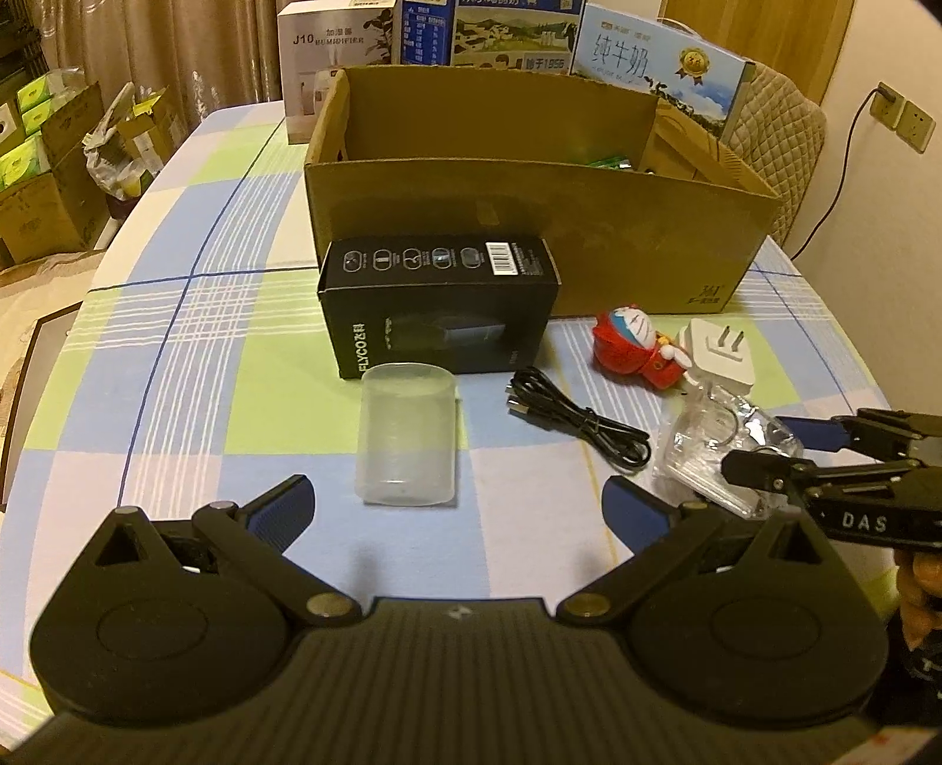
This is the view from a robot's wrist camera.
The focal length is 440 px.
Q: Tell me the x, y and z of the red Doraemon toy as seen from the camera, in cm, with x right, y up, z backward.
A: [10.8, 1.7, -26.5]
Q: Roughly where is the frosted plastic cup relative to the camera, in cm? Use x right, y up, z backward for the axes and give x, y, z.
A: [-3.1, -1.9, -26.1]
